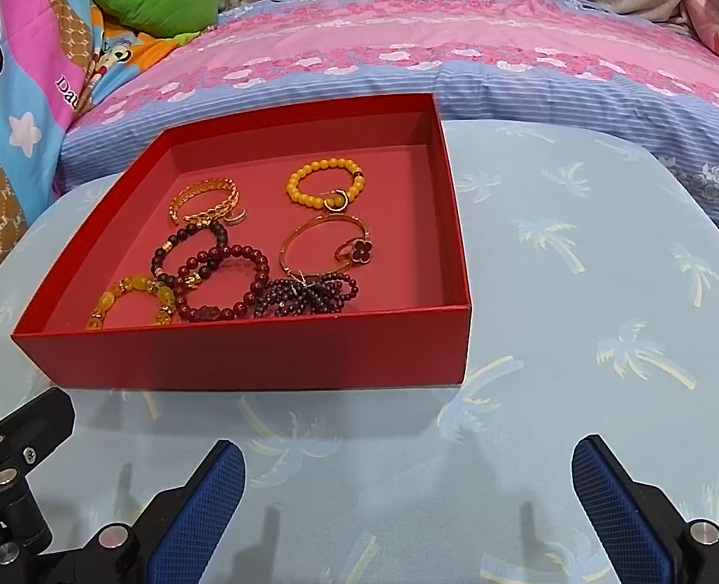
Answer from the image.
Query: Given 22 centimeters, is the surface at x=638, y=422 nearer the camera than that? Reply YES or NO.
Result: YES.
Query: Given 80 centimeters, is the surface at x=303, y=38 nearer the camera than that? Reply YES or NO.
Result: YES.
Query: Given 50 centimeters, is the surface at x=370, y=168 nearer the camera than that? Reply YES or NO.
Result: YES.
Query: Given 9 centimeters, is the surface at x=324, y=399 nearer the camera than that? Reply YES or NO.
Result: NO.
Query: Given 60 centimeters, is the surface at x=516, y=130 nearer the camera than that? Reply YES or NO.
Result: YES.
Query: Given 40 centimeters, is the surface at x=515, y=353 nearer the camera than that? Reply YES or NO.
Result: YES.
